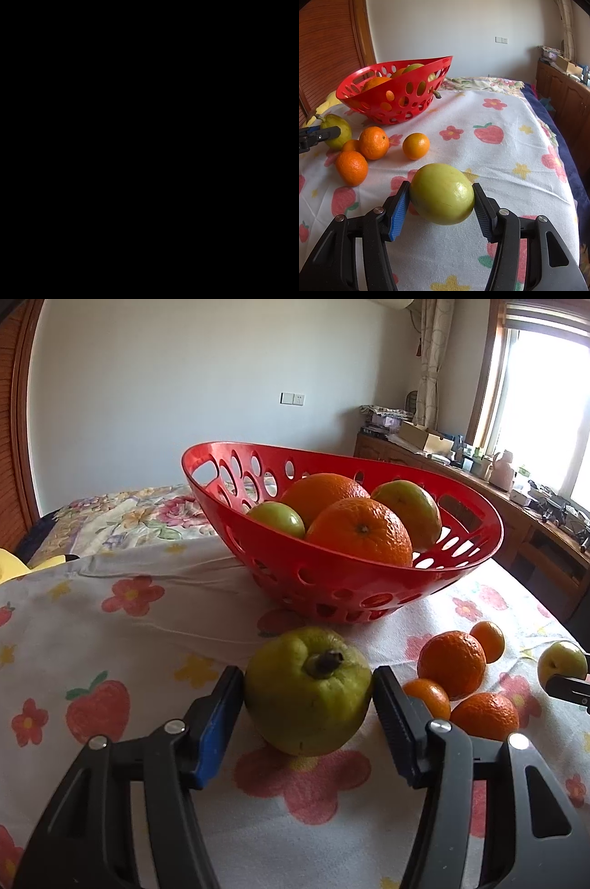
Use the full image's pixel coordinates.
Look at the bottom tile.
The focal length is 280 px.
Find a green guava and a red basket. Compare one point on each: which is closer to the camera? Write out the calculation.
Green guava: at (308, 691), depth ≈ 8.9 cm
Red basket: at (358, 580), depth ≈ 12.6 cm
Comparison: 8.9 < 12.6
Closer to the camera: green guava
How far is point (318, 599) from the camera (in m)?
0.159
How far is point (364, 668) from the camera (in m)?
0.106
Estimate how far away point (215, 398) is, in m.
1.392
